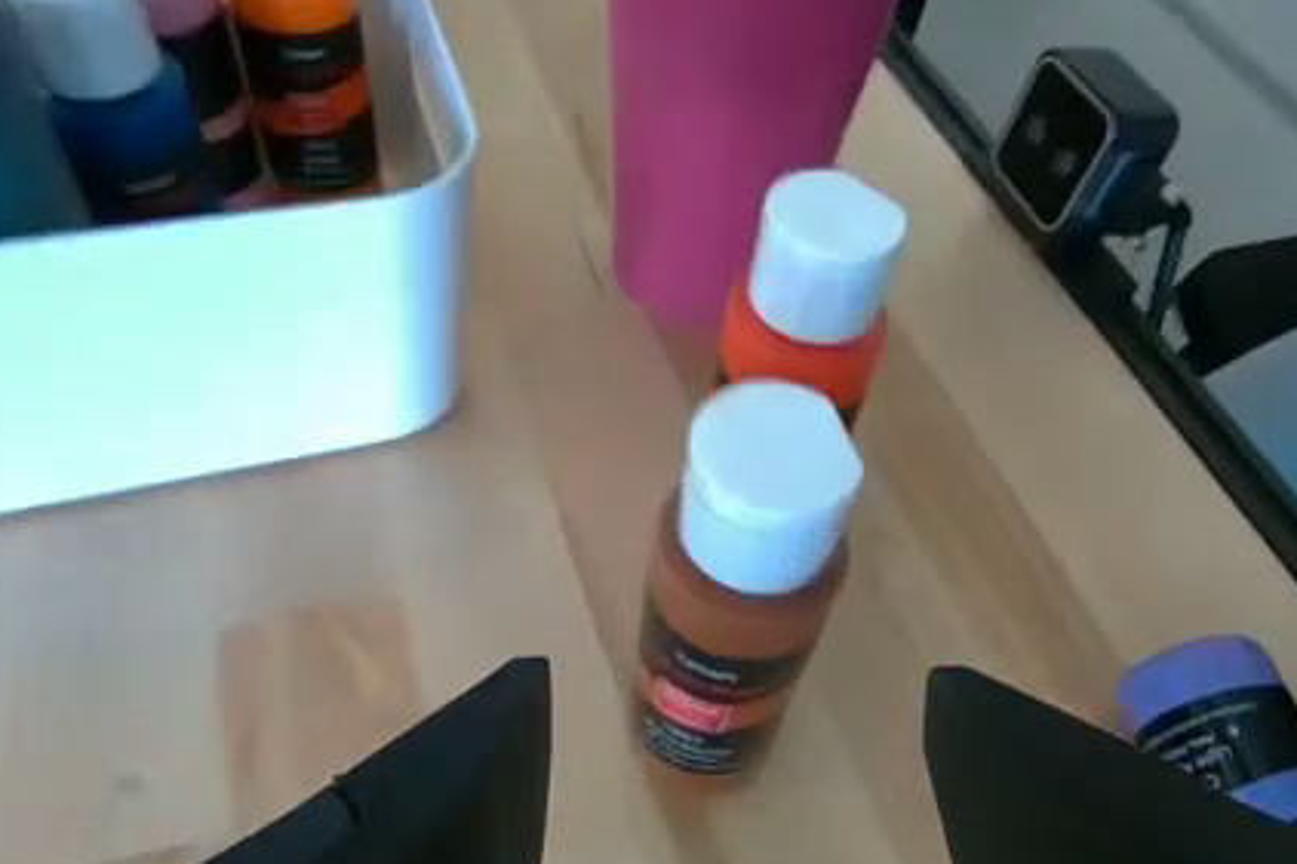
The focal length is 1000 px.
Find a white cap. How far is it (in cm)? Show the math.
Position in the image: (837, 225)
Opposite edges: (796, 339), (850, 175)
Span in the image = √((850 − 796)² + (339 − 175)²) = 173 px
Real span ≈ 3.3 cm
Distance = focal length × real span ÷ span in the image = 1000 × 3.3 ÷ 173 = 19.1 cm
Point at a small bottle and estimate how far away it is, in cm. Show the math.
Position in the image: (748, 564)
Opposite edges: (654, 559), (834, 597)
Span in the image = √((834 − 654)² + (597 − 559)²) = 184 px
Real span ≈ 3.0 cm
Distance = focal length × real span ÷ span in the image = 1000 × 3.0 ÷ 184 = 16.3 cm
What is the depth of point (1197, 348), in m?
0.750
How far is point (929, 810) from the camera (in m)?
0.221
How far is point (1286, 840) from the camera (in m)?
0.066
